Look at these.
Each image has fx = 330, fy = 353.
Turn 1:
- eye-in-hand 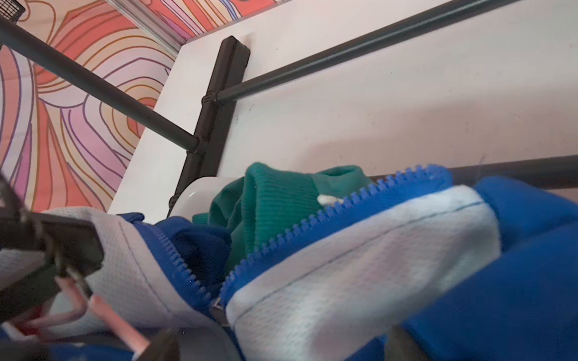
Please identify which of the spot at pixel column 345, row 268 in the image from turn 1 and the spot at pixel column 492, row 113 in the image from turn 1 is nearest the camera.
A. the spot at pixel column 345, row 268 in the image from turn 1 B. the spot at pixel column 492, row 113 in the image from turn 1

A

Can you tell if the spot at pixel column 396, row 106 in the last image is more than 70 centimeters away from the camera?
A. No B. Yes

A

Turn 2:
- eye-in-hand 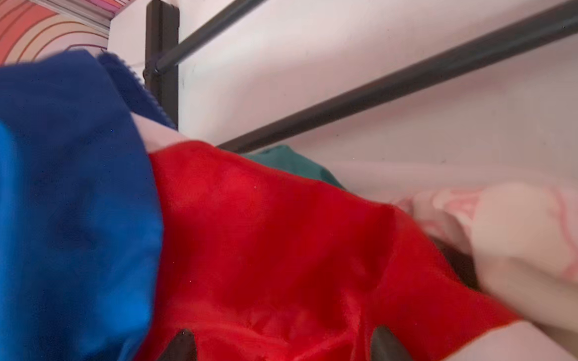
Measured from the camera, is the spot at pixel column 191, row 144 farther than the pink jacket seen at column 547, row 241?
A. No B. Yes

B

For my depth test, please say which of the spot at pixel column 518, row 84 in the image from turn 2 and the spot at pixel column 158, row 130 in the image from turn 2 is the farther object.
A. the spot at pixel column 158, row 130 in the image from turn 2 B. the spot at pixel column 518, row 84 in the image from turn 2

B

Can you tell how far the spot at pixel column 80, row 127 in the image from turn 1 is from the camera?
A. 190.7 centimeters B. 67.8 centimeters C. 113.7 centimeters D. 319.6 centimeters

B

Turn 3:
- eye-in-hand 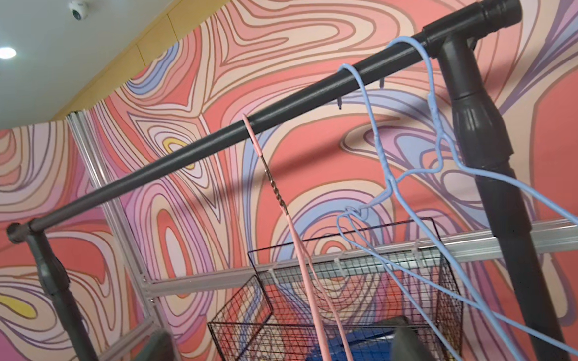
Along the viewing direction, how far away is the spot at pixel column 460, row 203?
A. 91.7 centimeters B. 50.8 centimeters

B

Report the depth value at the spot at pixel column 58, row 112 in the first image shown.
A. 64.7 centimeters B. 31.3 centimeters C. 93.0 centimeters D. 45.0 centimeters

A

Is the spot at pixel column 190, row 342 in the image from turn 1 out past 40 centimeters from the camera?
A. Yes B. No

B

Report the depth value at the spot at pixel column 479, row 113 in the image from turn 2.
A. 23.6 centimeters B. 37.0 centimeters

A

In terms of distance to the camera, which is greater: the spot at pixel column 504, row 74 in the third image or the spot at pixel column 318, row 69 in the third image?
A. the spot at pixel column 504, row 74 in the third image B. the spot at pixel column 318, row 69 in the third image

B

